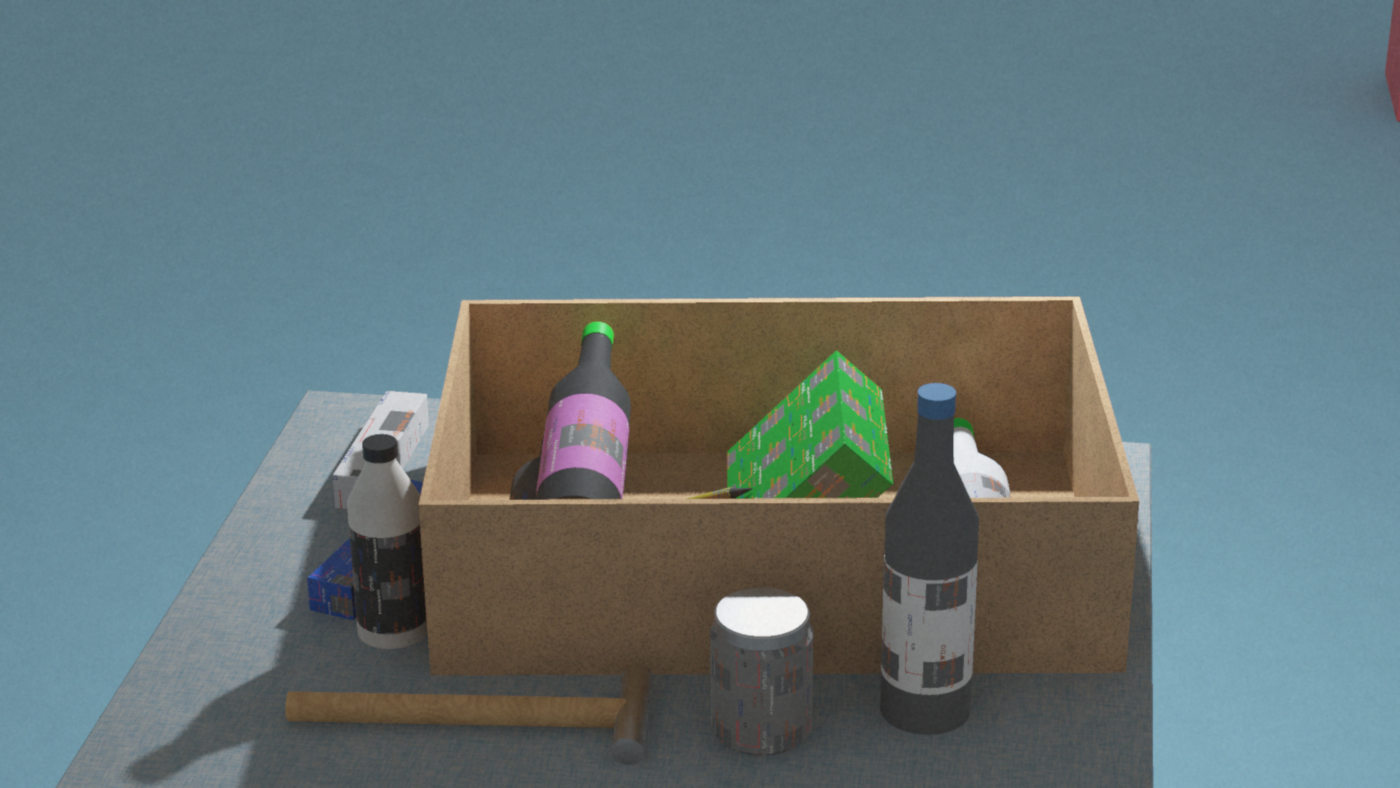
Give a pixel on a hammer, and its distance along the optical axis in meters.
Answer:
[494, 710], 2.121 meters

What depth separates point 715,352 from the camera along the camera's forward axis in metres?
2.50

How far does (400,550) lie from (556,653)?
161 mm

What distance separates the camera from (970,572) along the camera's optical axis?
2064mm

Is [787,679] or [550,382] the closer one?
[787,679]

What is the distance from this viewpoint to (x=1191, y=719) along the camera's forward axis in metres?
3.31

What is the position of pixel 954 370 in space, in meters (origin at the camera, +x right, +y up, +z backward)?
(0.250, 0.023, -2.506)

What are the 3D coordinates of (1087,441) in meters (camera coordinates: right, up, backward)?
(0.361, -0.044, -2.374)

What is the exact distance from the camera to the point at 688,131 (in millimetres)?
5169

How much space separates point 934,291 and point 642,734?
2475 mm

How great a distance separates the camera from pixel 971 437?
2472 millimetres

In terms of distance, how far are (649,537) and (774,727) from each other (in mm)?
194

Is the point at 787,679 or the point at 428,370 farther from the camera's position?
the point at 428,370

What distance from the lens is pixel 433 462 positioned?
2.19 m

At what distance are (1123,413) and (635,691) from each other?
207.4cm

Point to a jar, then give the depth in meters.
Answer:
[761, 671], 2.050 meters

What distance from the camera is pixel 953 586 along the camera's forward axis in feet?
6.75

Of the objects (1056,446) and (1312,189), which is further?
(1312,189)

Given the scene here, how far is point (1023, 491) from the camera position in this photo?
247.5cm
